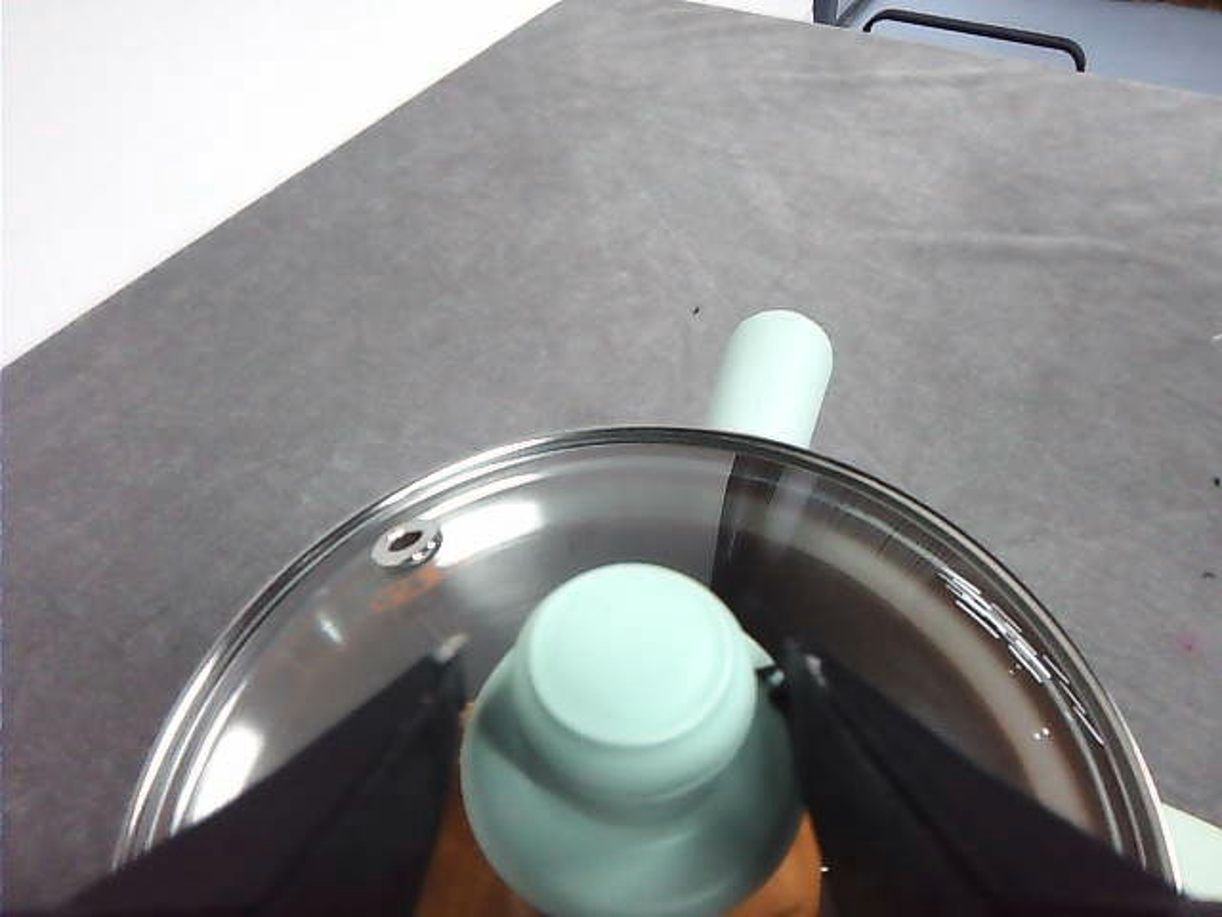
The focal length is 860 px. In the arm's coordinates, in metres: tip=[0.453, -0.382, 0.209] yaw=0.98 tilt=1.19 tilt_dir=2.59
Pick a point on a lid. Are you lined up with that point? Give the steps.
Lid: at (821, 554)
Spot straight below the gripper: (632, 667)
Offset right in the picture: about 0.035 m
Offset up in the picture: about 0.041 m
Picture right, in the arm's axes = (cos(yaw), sin(yaw)) = (cos(0.98), sin(0.98)) = (0.557, 0.830)
Picture up, in the arm's axes = (-sin(yaw), cos(yaw)) = (-0.830, 0.557)
Move = offset right * picture right + offset up * picture up = 0.035 * (0.557, 0.830) + 0.041 * (-0.830, 0.557) = (-0.015, 0.052) m
Goal = tip + move = (0.453, -0.382) + (-0.015, 0.052) = (0.438, -0.330) m
Length of the move = sqrt((-0.015)^2 + 0.052^2) = 0.054 m
Lined up (within 0.02 m)? 0.054 >= 0.02, so no
